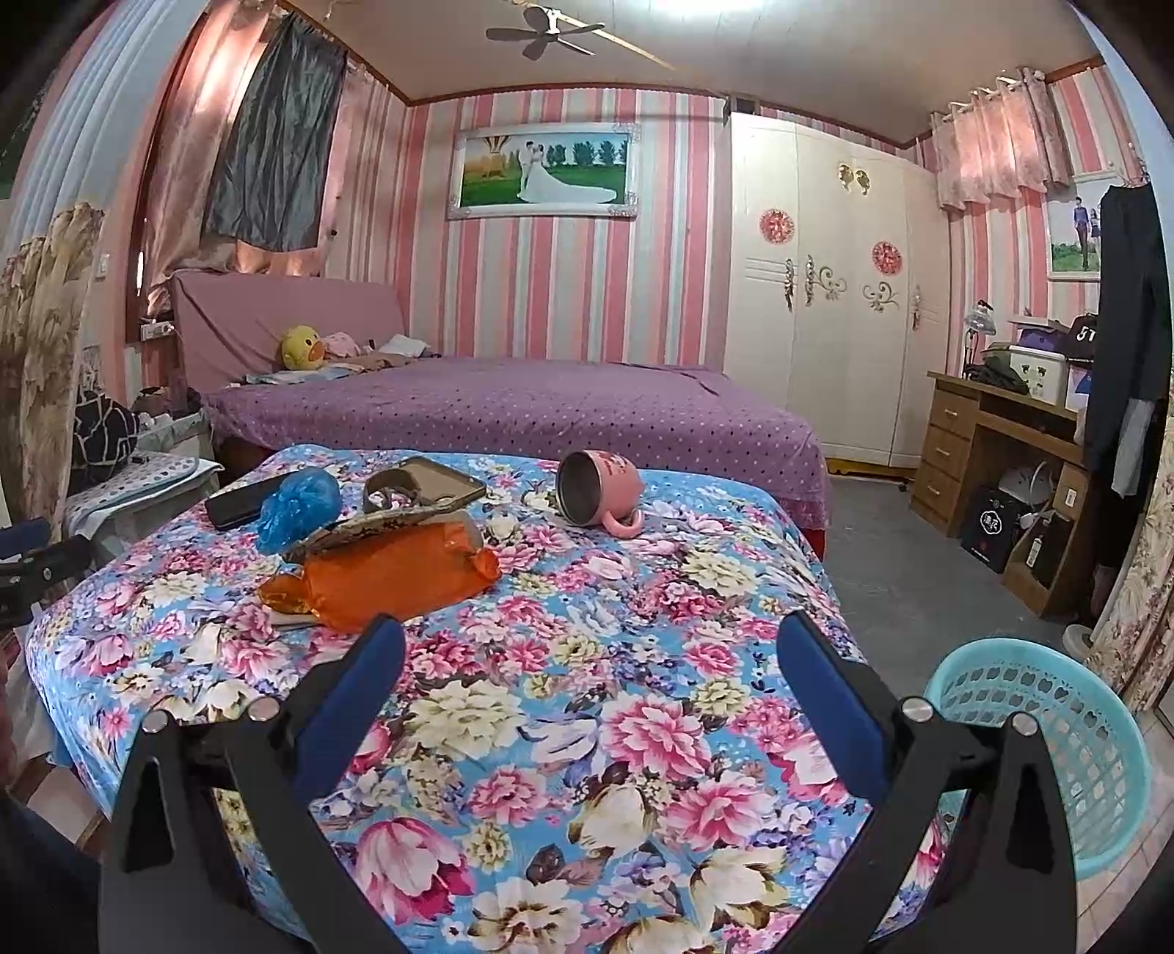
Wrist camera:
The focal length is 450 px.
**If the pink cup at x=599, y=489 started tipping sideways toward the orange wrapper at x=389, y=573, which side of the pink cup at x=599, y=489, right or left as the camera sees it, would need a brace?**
Left

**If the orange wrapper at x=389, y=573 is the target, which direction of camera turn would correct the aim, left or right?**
Left

